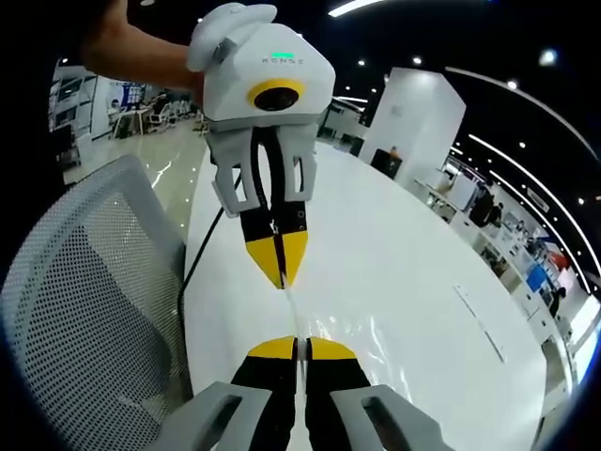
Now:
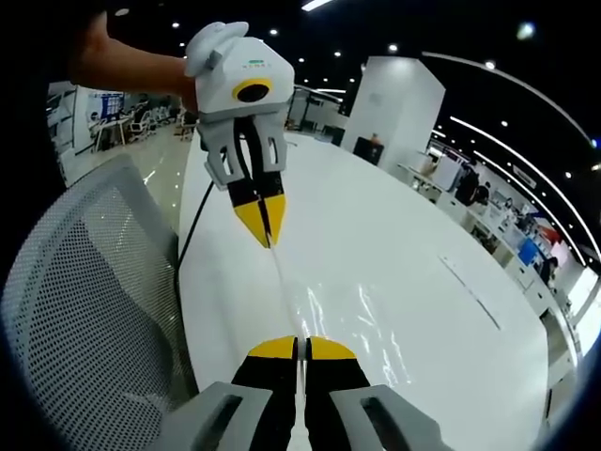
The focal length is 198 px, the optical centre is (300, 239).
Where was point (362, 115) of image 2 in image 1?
[382, 126]
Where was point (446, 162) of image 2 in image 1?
[462, 180]
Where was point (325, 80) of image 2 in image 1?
[347, 88]
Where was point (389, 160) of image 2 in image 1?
[406, 174]
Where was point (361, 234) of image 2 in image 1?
[377, 258]
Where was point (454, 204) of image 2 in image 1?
[467, 225]
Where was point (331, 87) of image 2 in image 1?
[352, 96]
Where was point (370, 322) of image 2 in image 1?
[381, 360]
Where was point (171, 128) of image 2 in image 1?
[190, 123]
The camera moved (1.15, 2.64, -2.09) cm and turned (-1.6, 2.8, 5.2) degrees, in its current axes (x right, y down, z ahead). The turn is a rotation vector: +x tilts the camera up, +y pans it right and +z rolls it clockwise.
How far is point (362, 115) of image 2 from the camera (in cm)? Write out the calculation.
Same point in image 1: (382, 126)
Lens distortion: too large to triangulate
Depth: about 222.8 cm
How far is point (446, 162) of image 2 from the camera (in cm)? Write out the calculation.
Same point in image 1: (462, 180)
Lens distortion: too large to triangulate
Depth: about 165.5 cm
